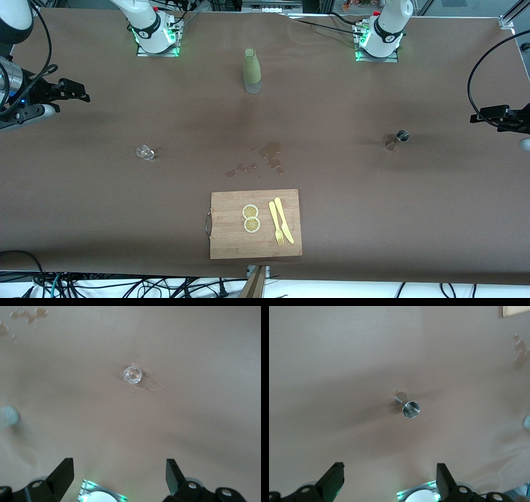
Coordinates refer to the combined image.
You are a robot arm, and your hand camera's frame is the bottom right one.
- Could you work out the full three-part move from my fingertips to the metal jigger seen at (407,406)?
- 1.2 inches to the right, 1.4 inches up, 11.4 inches forward
